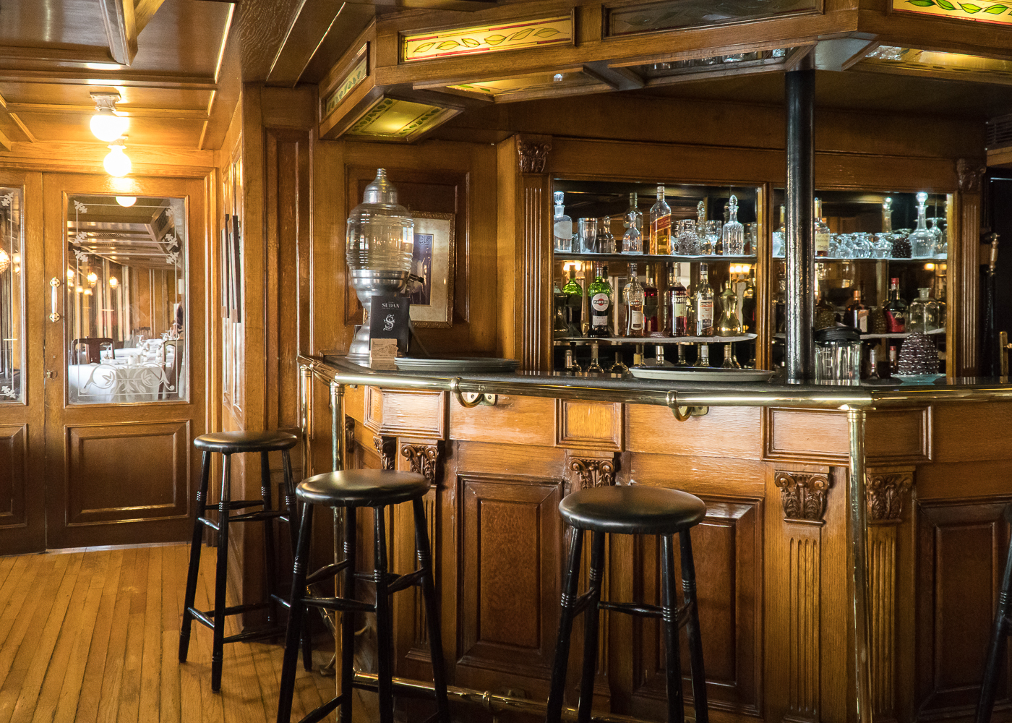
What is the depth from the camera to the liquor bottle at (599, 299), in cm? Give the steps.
Opposite edges: (600, 262), (599, 337)
Physical span across the view ≈ 38.6 cm
Span in pixels = √((600 - 599)² + (337 - 262)²) = 75 px
Focal length ≈ 860 px
Distance = focal length · physical span / span in pixels = 860 · 38.6 / 75 = 442.6 cm
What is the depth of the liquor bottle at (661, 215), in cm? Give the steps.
Opposite edges: (660, 185), (659, 254)
Physical span across the view ≈ 36.3 cm
Span in pixels = √((660 - 659)² + (254 - 185)²) = 69 px
Distance = focal length · physical span / span in pixels = 860 · 36.3 / 69 = 452.4 cm
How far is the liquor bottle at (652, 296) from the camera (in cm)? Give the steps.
Opposite edges: (650, 263), (651, 336)
Physical span across the view ≈ 38.3 cm
Span in pixels = √((651 - 650)² + (336 - 263)²) = 73 px
Distance = focal length · physical span / span in pixels = 860 · 38.3 / 73 = 451.2 cm
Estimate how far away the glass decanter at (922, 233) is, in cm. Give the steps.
Opposite edges: (916, 193), (924, 258)
Physical span across the view ≈ 36.7 cm
Span in pixels = √((924 - 916)² + (258 - 193)²) = 65 px
Distance = focal length · physical span / span in pixels = 860 · 36.7 / 65 = 485.6 cm
